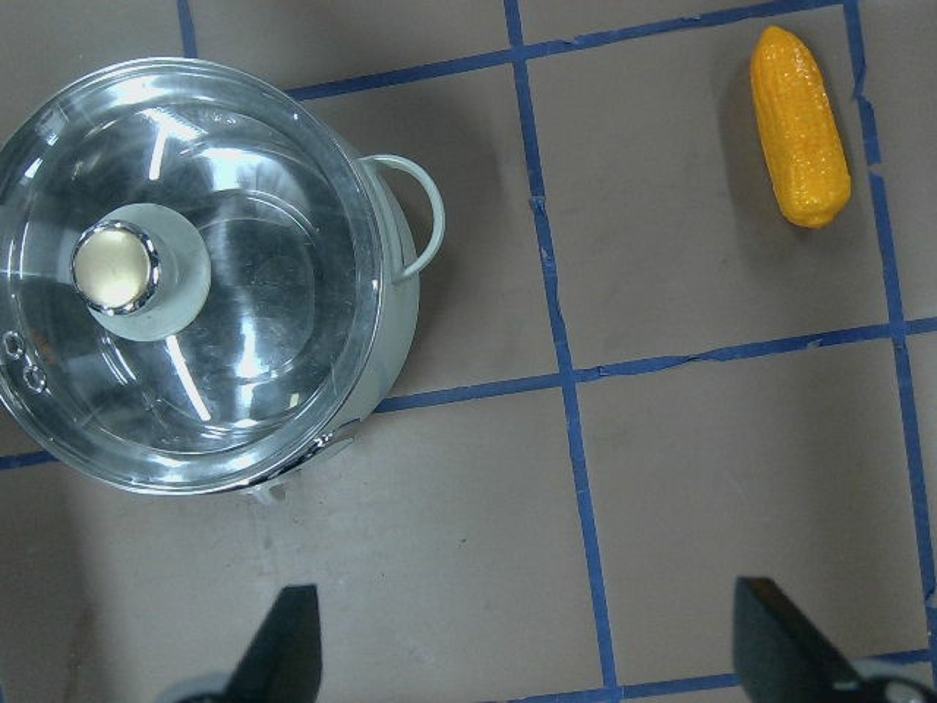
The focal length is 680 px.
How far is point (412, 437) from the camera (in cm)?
50.8
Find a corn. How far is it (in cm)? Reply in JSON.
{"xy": [801, 145], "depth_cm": 44.3}
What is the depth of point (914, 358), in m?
0.481
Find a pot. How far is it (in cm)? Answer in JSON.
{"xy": [202, 350], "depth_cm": 47.3}
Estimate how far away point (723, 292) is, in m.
0.488
